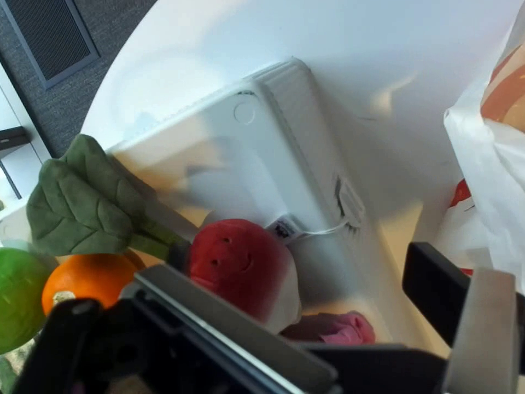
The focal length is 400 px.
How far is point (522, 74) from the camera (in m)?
0.325
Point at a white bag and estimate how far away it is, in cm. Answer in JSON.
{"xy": [512, 220], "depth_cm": 19.5}
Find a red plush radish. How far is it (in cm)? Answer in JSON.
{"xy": [241, 267], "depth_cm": 23.1}
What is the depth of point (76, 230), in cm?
25.5
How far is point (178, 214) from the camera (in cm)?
29.8
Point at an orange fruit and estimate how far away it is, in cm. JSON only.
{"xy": [93, 275], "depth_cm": 28.0}
